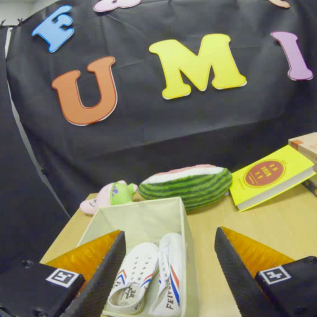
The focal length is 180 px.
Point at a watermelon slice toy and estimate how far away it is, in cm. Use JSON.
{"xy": [189, 183], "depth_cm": 48.7}
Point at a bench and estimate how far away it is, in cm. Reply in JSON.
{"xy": [306, 231], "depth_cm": 31.3}
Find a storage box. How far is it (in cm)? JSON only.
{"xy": [145, 220], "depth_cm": 35.6}
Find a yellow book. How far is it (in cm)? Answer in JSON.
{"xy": [270, 178], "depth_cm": 48.0}
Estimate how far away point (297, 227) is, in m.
0.340
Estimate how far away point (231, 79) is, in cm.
63.5
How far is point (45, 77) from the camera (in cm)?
65.6
